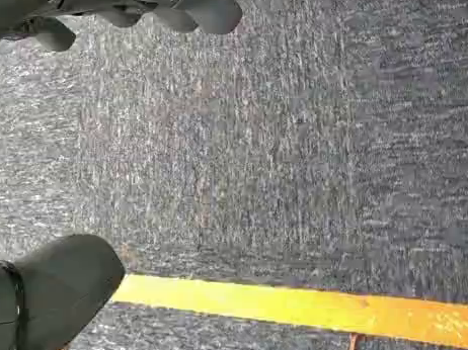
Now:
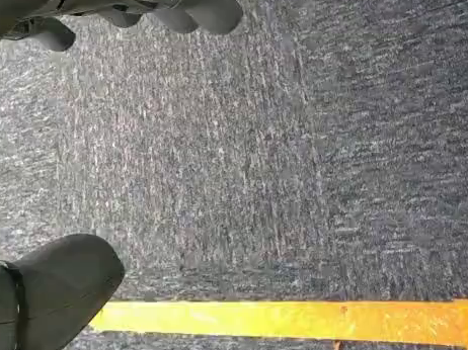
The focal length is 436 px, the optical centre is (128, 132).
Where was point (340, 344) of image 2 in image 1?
[357, 337]
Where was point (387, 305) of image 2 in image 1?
[411, 303]
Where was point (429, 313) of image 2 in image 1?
[455, 315]
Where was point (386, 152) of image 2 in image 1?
[426, 146]
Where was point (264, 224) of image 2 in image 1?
[288, 210]
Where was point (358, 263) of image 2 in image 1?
[384, 258]
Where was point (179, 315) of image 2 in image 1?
[194, 292]
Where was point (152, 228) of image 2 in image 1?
[172, 204]
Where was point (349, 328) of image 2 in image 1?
[368, 322]
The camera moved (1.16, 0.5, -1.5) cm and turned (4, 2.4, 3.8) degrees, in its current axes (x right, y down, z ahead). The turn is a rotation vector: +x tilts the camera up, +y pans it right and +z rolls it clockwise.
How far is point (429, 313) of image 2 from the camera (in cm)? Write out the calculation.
Same point in image 1: (455, 315)
Lens distortion: too large to triangulate
Depth ≈ 47.0 cm
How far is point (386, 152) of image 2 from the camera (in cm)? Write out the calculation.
Same point in image 1: (426, 146)
Lens distortion: too large to triangulate
Depth ≈ 52.6 cm
